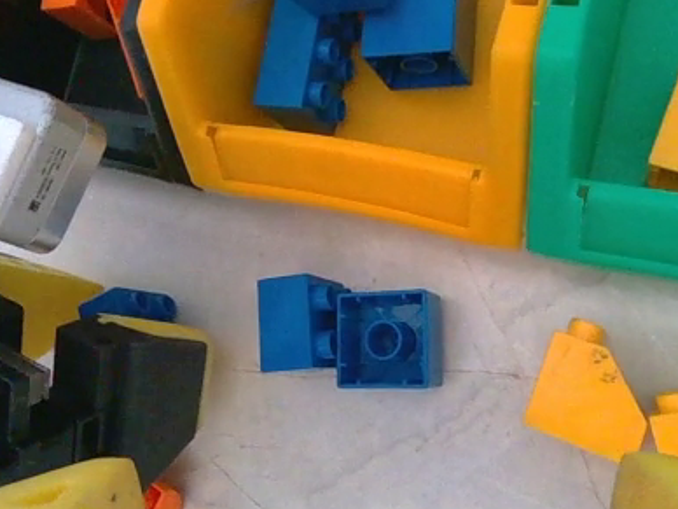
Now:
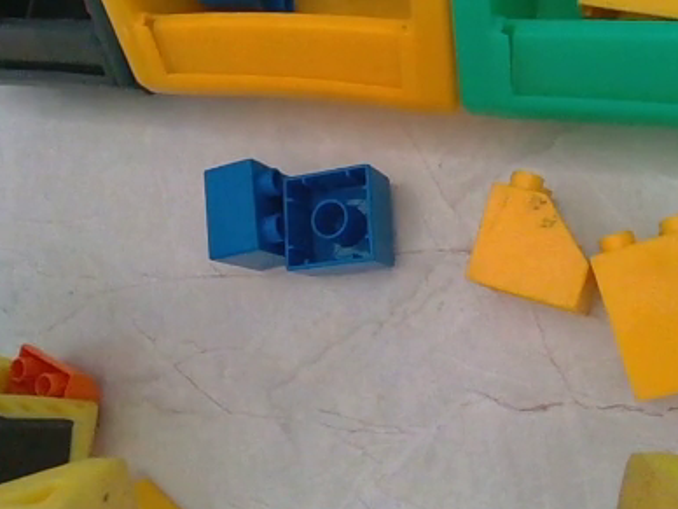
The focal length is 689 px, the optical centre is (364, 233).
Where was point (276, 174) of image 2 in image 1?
[331, 288]
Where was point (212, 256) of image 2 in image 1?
[263, 368]
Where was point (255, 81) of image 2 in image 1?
[315, 198]
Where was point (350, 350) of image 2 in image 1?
[392, 463]
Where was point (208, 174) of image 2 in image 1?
[262, 283]
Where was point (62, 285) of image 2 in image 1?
hidden
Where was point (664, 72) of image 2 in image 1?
out of view
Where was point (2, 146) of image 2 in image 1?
hidden
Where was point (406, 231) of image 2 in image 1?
[454, 349]
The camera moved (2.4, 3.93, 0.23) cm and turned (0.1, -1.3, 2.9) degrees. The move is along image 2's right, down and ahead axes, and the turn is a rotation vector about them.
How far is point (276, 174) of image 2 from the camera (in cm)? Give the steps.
In image 1: (331, 288)
Lens distortion: small
With the camera's turn undone = (331, 288) rotated by (-0.1, 1.3, -2.9) degrees = (349, 290)
Disparity in y = 290 − 174 = 116 px
Pixels from centre = 290 − 233 = 57 px
Depth = (focal length × move down − pixels from centre × move ahead) ÷ disparity = (689 × 3.93 − 57 × 0.23) ÷ 116 = (2707.77 − 13.11) ÷ 116 = 2694.66 ÷ 116 = 23.2 cm
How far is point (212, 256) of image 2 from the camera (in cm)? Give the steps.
In image 1: (263, 368)
Lens distortion: small
With the camera's turn undone = (263, 368) rotated by (-0.1, 1.3, -2.9) degrees = (286, 373)
Disparity in y = 373 − 256 = 117 px
Pixels from centre = 373 − 233 = 140 px
Depth = (focal length × move down − pixels from centre × move ahead) ÷ disparity = (689 × 3.93 − 140 × 0.23) ÷ 117 = (2707.77 − 32.2) ÷ 117 = 2675.57 ÷ 117 = 22.9 cm
